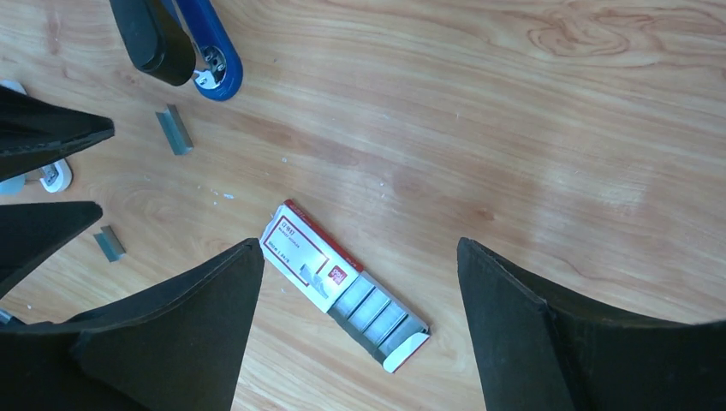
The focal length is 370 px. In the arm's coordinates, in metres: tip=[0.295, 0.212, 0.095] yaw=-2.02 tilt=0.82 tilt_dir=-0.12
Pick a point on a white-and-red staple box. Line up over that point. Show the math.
White-and-red staple box: pixel (342, 282)
Going straight down, the gripper lands at: (402, 218)
Offset right in the image ≈ -0.035 m
Offset up in the image ≈ -0.042 m
Image right, in the arm's axes = (cos(yaw), sin(yaw)) = (cos(-2.02), sin(-2.02)) = (-0.434, -0.901)
Image up, in the arm's axes = (-sin(yaw), cos(yaw)) = (0.901, -0.434)
Move = offset right × image right + offset up × image up = -0.035 × (-0.434, -0.901) + (-0.042) × (0.901, -0.434) = (-0.023, 0.050) m
Goal = tip + move = (0.295, 0.212) + (-0.023, 0.050) = (0.272, 0.262) m
Length of the move = √((-0.023)² + 0.050²) = 0.055 m
Lined up before the move (within 0.02 m)? 0.055 ≥ 0.02, so no
